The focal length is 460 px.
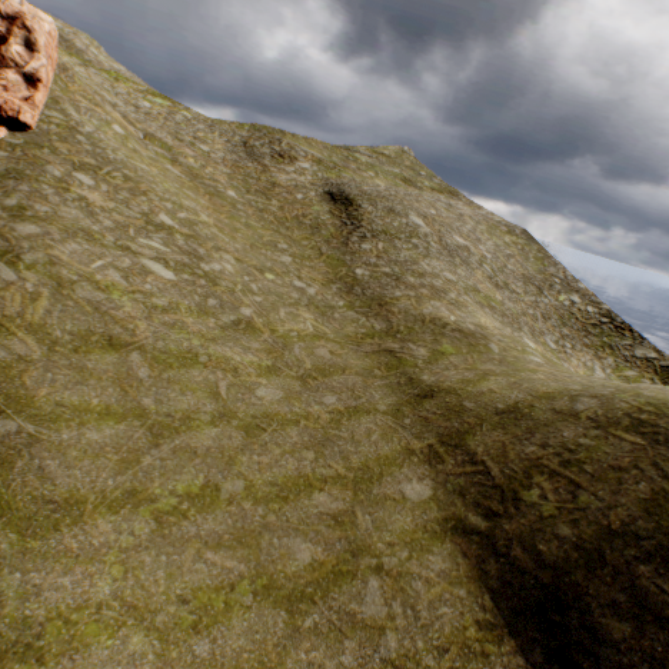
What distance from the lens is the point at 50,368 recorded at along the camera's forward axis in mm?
15446

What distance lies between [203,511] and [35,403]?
588 centimetres

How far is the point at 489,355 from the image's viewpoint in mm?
23613

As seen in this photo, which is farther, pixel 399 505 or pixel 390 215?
pixel 390 215

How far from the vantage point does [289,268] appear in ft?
95.2

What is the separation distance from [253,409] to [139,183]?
15.9 metres

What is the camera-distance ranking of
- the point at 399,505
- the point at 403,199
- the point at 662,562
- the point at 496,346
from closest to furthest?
the point at 662,562
the point at 399,505
the point at 496,346
the point at 403,199

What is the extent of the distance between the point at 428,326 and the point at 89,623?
1983 centimetres

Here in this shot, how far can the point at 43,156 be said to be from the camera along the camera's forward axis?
2340 cm

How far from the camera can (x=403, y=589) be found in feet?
42.4

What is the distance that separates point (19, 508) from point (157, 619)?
14.8ft

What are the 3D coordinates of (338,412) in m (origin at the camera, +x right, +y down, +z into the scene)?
(0.24, 3.17, 18.70)

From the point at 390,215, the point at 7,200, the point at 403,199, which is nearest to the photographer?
the point at 7,200

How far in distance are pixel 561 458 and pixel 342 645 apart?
9.18m

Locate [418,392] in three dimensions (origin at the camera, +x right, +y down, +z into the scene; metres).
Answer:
(3.89, 2.63, 20.52)

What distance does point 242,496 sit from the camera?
1446 cm

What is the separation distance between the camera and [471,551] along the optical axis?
13.8 m

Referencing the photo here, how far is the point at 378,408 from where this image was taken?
63.8 ft

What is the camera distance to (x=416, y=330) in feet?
83.3

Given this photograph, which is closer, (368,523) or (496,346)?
(368,523)

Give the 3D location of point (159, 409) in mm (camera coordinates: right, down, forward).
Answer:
(-5843, 2546, 16122)

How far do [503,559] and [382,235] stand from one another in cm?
2699
